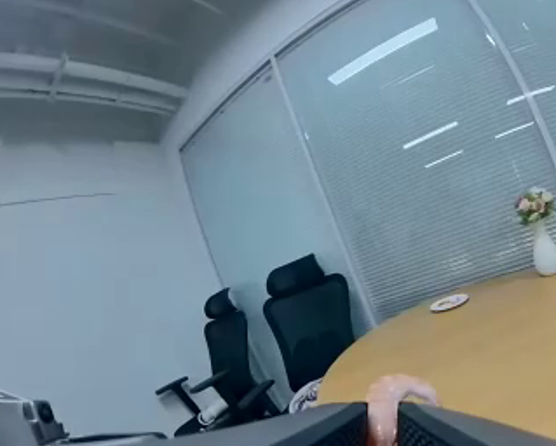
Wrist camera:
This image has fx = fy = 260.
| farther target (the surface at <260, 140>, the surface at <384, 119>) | The surface at <260, 140>. |
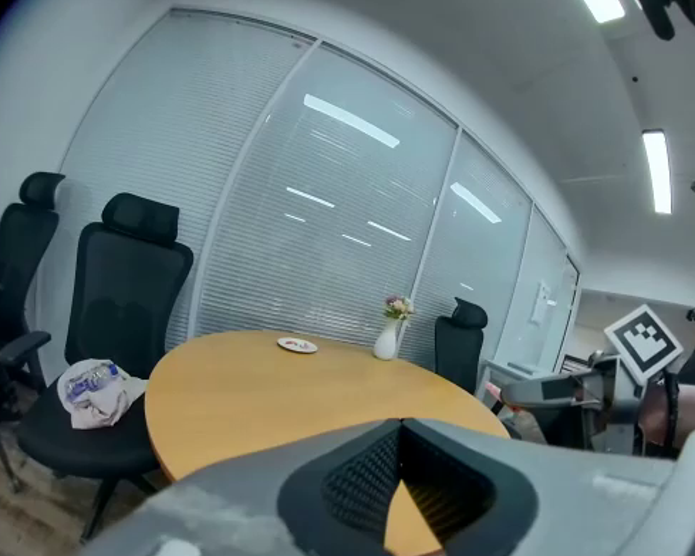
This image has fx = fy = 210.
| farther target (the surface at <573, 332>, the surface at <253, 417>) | The surface at <573, 332>. |
